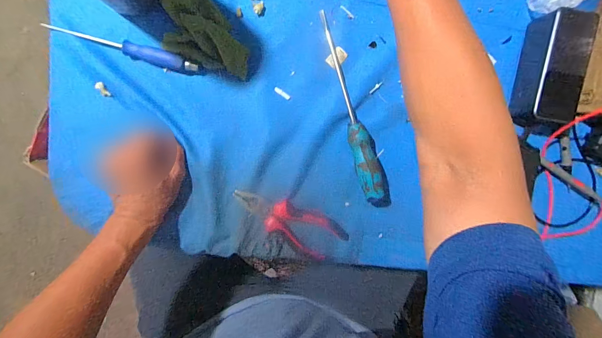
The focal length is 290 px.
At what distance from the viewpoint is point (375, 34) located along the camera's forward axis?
37.8cm

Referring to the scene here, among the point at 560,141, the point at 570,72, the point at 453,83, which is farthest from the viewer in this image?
the point at 560,141

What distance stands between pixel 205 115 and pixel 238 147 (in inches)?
2.32

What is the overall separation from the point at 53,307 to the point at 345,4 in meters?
0.463

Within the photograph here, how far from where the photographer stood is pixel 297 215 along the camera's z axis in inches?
15.56

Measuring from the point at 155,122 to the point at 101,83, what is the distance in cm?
7.9

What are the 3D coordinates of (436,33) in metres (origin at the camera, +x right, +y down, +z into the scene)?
(0.121, -0.121, 0.262)

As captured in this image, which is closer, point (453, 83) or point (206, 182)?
point (453, 83)

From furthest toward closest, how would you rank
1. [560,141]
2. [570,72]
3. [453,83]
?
[560,141] > [570,72] > [453,83]

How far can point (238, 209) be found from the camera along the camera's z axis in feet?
1.310

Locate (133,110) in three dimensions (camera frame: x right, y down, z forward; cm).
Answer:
(-21.3, -7.5, 37.3)

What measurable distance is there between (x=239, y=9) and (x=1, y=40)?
1173 millimetres

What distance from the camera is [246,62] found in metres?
0.373

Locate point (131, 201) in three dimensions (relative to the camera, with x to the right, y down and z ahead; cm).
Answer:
(-20.0, 3.8, 34.7)

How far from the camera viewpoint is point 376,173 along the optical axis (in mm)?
403

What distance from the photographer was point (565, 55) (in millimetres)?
354

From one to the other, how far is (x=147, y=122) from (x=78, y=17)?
0.476ft

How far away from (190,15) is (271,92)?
0.128 m

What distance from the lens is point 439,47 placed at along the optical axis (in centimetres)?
26.1

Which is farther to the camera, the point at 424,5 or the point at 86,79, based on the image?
the point at 86,79

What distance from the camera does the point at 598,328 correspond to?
742mm

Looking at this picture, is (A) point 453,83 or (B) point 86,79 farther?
(B) point 86,79

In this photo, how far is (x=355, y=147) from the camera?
39.5 centimetres
